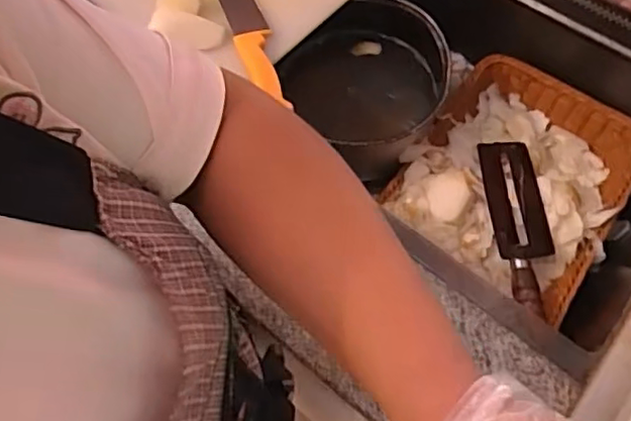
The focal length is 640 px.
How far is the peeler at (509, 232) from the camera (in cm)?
79.0
